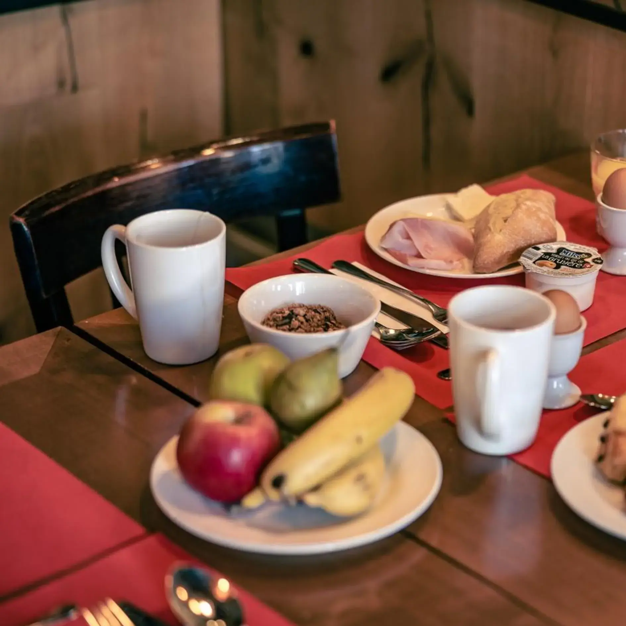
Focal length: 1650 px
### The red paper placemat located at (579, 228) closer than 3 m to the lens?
yes

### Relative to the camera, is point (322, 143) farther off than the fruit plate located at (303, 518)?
yes

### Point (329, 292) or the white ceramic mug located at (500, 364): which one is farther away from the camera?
It's point (329, 292).

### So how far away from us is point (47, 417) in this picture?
I'd say 1.17 m.

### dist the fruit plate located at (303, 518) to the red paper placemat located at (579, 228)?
About 0.51 m, straight-line.

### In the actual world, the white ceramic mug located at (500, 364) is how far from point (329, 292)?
Roughly 0.21 m in a straight line.

